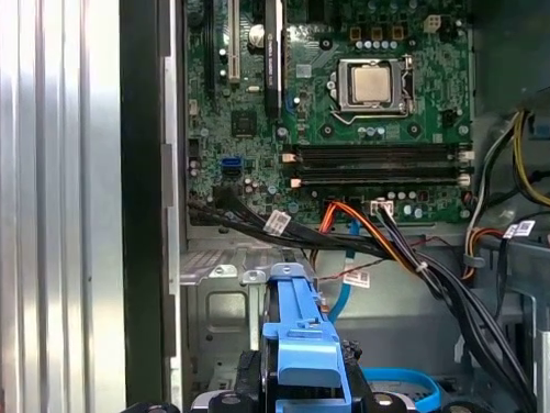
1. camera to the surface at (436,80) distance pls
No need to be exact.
around 37 centimetres
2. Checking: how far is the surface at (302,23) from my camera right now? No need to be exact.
around 37 centimetres
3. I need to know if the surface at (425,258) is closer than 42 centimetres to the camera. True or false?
true
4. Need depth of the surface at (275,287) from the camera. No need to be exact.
around 22 centimetres
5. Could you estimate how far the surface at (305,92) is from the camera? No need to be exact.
around 37 centimetres
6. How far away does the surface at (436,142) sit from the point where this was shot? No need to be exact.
around 37 centimetres
